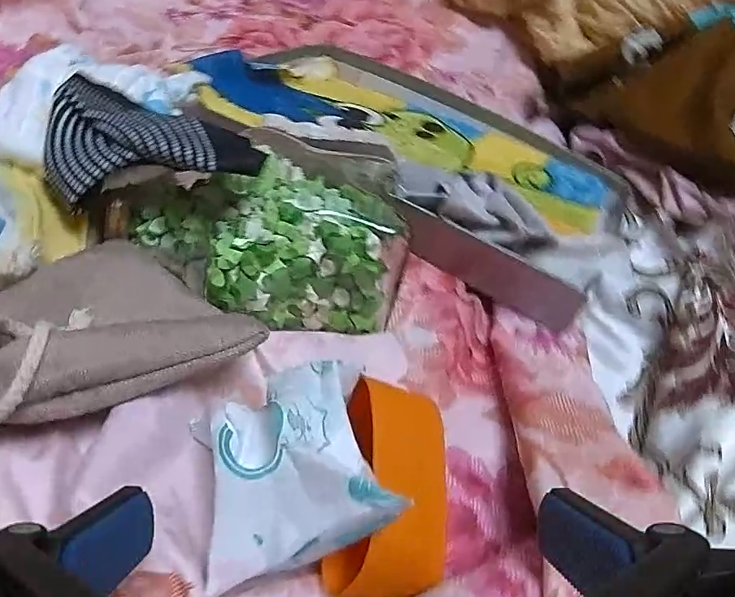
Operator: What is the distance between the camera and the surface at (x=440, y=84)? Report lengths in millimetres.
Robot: around 659 millimetres
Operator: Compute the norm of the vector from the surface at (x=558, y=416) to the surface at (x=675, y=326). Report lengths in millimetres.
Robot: around 139 millimetres
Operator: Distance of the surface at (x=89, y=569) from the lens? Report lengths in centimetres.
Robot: around 8.8 centimetres
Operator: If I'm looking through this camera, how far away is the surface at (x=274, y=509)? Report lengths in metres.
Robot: around 0.182 metres
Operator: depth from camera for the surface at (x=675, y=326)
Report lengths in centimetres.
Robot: around 35.4 centimetres
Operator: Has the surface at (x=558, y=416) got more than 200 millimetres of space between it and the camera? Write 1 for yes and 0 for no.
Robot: 1
